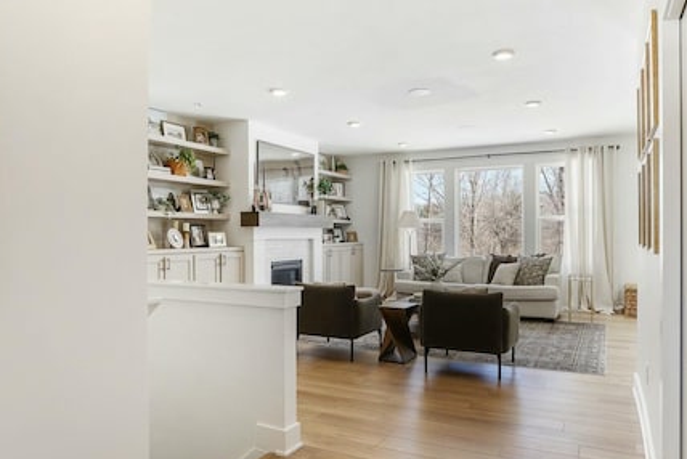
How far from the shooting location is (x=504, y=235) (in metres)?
8.23

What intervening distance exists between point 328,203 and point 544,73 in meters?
5.12

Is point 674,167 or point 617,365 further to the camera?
point 617,365

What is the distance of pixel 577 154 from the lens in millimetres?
7571

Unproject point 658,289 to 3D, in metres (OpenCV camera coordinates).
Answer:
(1.22, 0.23, 2.01)

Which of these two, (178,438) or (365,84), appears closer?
(178,438)

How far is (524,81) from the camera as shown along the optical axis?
457 cm

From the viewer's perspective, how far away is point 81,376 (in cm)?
168

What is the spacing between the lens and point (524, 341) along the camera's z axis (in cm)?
546

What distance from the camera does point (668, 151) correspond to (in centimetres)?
180

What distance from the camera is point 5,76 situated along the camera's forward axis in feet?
4.83

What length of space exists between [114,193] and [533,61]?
3.41m

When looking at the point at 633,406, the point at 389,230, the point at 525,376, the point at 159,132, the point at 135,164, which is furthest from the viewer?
the point at 389,230

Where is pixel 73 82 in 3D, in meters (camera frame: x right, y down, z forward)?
(-0.86, -0.47, 1.66)

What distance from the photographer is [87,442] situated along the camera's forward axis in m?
1.70

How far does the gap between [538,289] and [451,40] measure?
411 cm

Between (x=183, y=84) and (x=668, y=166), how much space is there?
4085 millimetres

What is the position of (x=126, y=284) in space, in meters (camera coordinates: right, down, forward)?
(-0.77, 0.19, 1.84)

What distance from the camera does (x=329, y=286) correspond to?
15.5 feet

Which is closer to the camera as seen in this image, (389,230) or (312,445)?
(312,445)

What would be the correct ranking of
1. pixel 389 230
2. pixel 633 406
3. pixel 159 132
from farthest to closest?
pixel 389 230
pixel 159 132
pixel 633 406

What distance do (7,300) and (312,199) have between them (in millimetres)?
6303

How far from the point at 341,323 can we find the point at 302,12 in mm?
2641
